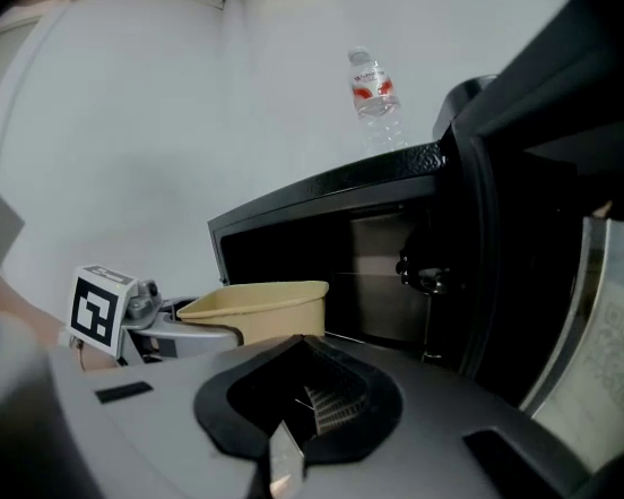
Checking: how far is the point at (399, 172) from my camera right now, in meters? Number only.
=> 0.102
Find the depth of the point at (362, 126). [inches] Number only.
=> 8.1
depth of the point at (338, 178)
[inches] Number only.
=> 5.0
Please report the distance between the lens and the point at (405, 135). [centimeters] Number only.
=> 18.1
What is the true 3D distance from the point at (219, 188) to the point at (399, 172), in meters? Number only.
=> 0.686
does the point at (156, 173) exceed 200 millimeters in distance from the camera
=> Yes
